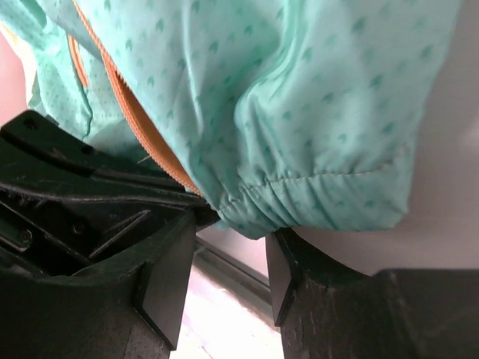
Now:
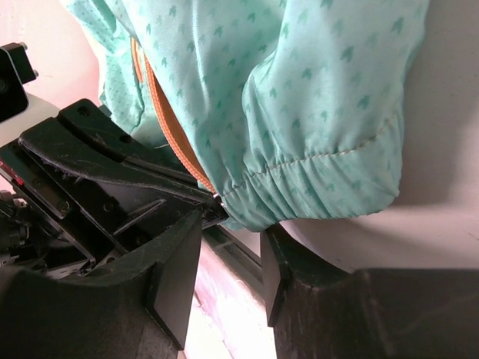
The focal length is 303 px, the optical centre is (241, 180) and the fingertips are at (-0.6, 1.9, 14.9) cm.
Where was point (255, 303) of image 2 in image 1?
[244, 310]
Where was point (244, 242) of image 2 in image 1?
[224, 250]
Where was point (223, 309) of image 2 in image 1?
[202, 318]
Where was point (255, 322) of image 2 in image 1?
[245, 329]
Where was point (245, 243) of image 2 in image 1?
[226, 250]
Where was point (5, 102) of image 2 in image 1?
out of view
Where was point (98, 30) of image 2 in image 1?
[21, 25]
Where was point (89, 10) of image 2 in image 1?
[9, 2]
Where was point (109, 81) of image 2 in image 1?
[45, 84]
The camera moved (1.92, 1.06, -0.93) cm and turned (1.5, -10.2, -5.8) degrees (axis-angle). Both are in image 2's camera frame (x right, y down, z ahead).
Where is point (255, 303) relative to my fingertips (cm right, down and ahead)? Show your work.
Match in image 1: (244, 310)
Lens distortion: small
Without the rotation = (244, 310) rotated by (-1.5, 10.2, 5.8) degrees = (285, 324)
Parallax in x = 285 − 255 = 30 px
Pixels from centre = 285 − 241 = 44 px
Depth = (focal length × move right − pixels from centre × move ahead) / parallax = (303 × 1.92 − 44 × (-0.93)) / 30 = (581.76 − (-40.92)) / 30 = 622.68 / 30 = 20.8 cm
Right of the camera = (x − centre x) × depth / focal length = (255 − 241) × 20.8 / 303 = 1.0 cm
Down from the camera = (y − centre y) × depth / focal length = (303 − 180) × 20.8 / 303 = 8.4 cm
Offset = (right, down, depth) − fingertips = (1.0, 8.4, 20.8) − (-0.6, 1.9, 14.9) = (1.6, 6.5, 5.9) cm
Between the fingers? no
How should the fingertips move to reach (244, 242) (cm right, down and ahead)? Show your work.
Match in image 1: (224, 250)
Lens distortion: small
Without the rotation = (224, 250) rotated by (-1.5, 10.2, 5.8) degrees = (271, 259)
Parallax in x = 271 − 244 = 27 px
Pixels from centre = 271 − 241 = 30 px
Depth = (focal length × move right − pixels from centre × move ahead) / parallax = (303 × 1.92 − 30 × (-0.93)) / 27 = (581.76 − (-27.9)) / 27 = 609.66 / 27 = 22.6 cm
Right of the camera = (x − centre x) × depth / focal length = (244 − 241) × 22.6 / 303 = 0.2 cm
Down from the camera = (y − centre y) × depth / focal length = (242 − 180) × 22.6 / 303 = 4.6 cm
Offset = (right, down, depth) − fingertips = (0.2, 4.6, 22.6) − (-0.6, 1.9, 14.9) = (0.8, 2.7, 7.7) cm
Between the fingers? no
